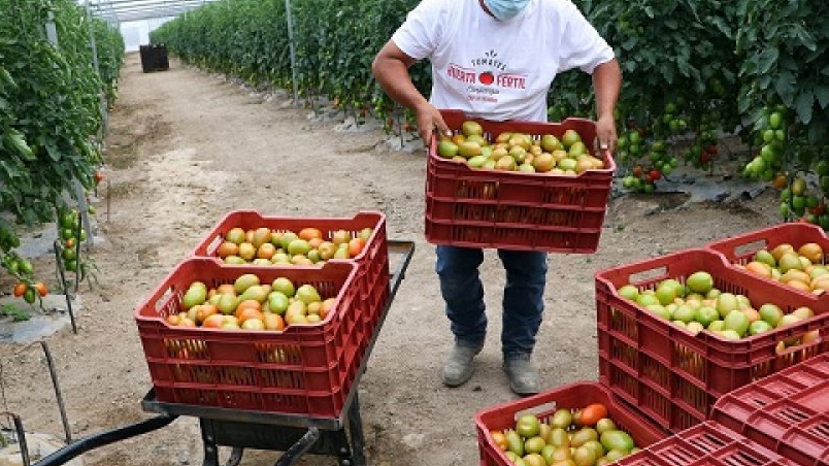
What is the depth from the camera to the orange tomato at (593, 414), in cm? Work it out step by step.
Edge pixels: (579, 414), (607, 414)
True size parallel to the image plane: about 8.9 cm
Apparent size = 607 - 579 = 28 px
Focal length: about 800 px
Distance from the camera = focal length * true size / apparent size = 800 * 8.9 / 28 = 254.3 cm
